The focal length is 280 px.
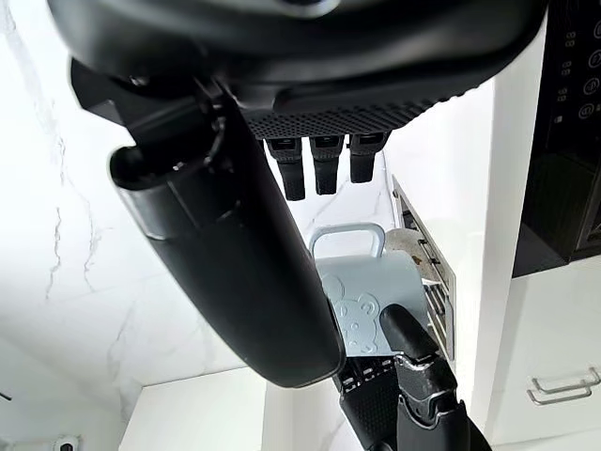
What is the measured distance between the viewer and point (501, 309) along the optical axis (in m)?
0.421

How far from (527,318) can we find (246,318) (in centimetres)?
59.2

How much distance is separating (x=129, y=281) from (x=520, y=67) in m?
1.097

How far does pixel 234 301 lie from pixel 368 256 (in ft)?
0.509

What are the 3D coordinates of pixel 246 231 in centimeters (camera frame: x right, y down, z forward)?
(-1.1, -0.1, 6.0)

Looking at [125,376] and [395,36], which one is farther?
[125,376]

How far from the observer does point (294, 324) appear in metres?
0.078

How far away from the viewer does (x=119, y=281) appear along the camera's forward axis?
0.962m

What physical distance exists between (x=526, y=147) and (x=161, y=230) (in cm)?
34.1

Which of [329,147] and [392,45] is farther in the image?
[329,147]

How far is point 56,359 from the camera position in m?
1.176

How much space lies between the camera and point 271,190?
6.6 centimetres

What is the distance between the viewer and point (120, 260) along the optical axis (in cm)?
91.7

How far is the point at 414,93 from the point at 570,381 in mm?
863

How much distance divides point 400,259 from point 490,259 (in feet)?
0.756

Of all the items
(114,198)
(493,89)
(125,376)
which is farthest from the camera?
(125,376)

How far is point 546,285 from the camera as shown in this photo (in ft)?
1.448

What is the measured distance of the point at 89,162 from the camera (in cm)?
75.1

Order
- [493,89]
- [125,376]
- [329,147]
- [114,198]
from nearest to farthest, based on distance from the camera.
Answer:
1. [329,147]
2. [493,89]
3. [114,198]
4. [125,376]

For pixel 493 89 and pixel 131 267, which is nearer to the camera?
pixel 493 89

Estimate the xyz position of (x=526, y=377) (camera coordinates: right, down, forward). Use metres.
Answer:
(0.483, 0.306, 0.601)

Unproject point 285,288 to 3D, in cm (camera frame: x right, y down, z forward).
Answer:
(-0.3, 1.4, 7.1)

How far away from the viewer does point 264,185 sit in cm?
6.3
